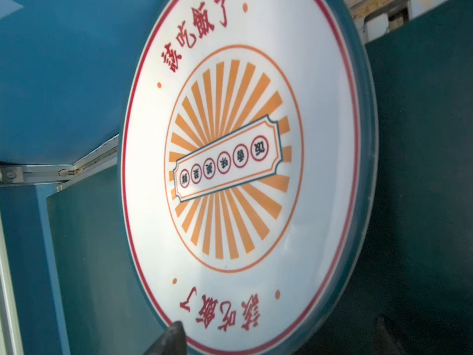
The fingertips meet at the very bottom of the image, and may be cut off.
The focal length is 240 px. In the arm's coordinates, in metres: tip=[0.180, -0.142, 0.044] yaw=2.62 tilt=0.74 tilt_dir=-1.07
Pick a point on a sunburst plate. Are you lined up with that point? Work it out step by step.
Sunburst plate: at (239, 166)
Spot straight below the gripper: (284, 318)
Error right in the image ≈ -0.042 m
Error up in the image ≈ 0.060 m
Image right, in the arm's axes = (cos(yaw), sin(yaw)) = (cos(2.62), sin(2.62)) = (-0.867, 0.498)
Image up, in the arm's axes = (-sin(yaw), cos(yaw)) = (-0.498, -0.867)
Move = error right * image right + error up * image up = -0.042 * (-0.867, 0.498) + 0.060 * (-0.498, -0.867) = (0.007, -0.073) m
New position = tip + move = (0.180, -0.142) + (0.007, -0.073) = (0.187, -0.215) m
Length of the move = sqrt(0.007^2 + (-0.073)^2) = 0.073 m
Lined up (within 0.02 m)? 0.073 >= 0.02, so no
